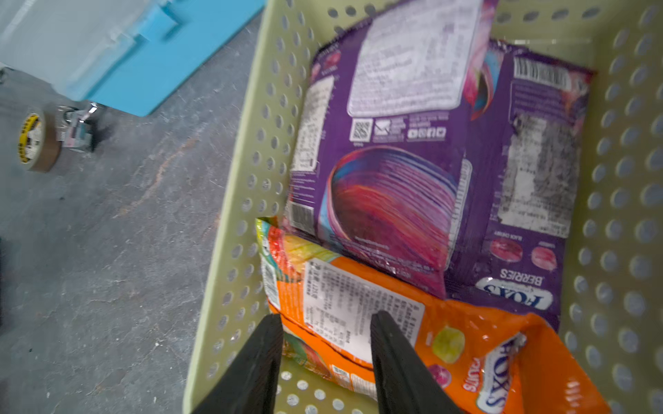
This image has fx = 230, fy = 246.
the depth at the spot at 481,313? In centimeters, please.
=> 9.6
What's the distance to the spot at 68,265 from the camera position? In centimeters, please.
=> 34.6
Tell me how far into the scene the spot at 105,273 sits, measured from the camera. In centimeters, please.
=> 31.3
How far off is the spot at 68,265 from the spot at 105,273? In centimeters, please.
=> 9.2
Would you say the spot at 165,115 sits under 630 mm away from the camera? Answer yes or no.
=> yes
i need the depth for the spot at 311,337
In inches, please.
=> 5.4
